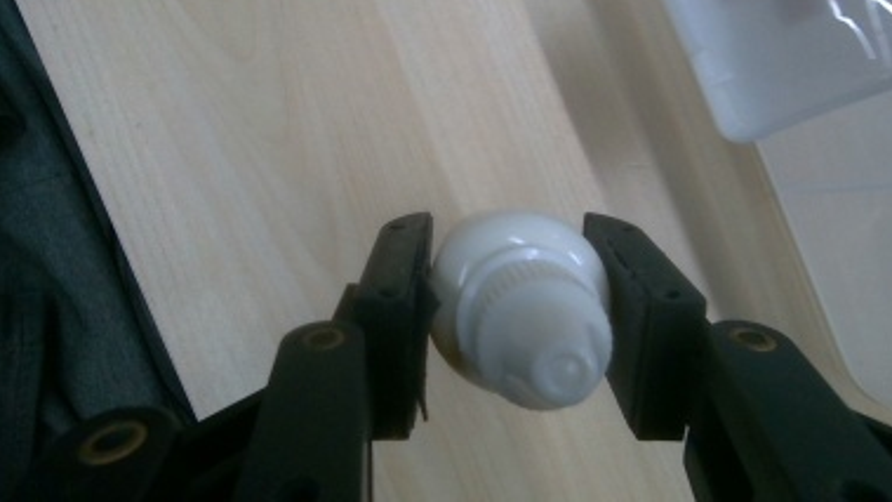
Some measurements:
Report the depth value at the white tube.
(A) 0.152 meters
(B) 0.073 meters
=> (B)
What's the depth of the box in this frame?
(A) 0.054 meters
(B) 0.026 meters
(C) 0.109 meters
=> (C)
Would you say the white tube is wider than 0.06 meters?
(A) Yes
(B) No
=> (B)
